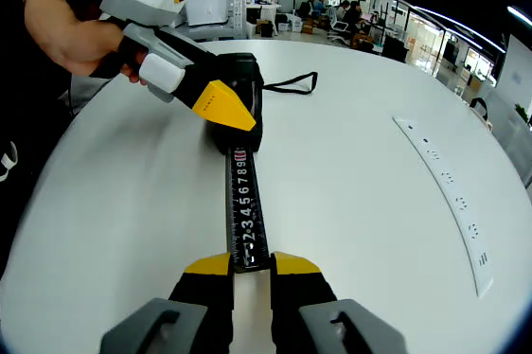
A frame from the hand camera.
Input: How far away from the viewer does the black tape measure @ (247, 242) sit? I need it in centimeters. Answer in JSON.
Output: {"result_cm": 11.8}
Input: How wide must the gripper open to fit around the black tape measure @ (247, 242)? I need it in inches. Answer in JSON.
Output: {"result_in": 1.0}
